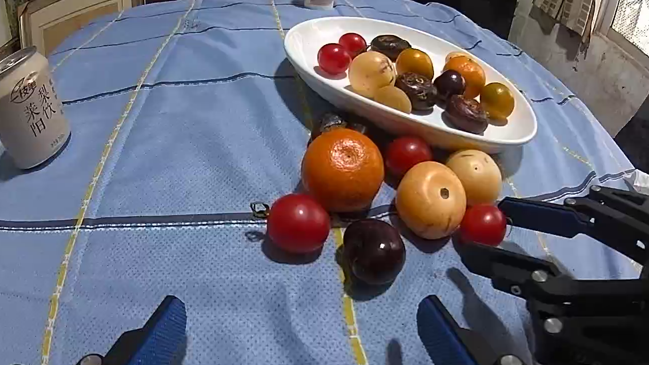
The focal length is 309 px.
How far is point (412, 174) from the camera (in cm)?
16.1
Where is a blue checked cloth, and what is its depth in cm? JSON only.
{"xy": [185, 97], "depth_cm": 24.2}
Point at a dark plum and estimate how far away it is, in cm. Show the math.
Position in the image: (374, 251)
Edges: (371, 218), (373, 288)
Span in pixels = √((373 - 371)² + (288 - 218)²) = 70 px
Real span ≈ 3.2 cm
Distance = focal length × real span / span in pixels = 309 × 3.2 / 70 = 14.1 cm
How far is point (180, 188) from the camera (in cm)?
17.8
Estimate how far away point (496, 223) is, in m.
0.148
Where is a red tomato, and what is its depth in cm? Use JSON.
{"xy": [481, 225], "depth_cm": 14.9}
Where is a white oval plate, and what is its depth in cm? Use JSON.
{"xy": [513, 131], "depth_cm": 23.2}
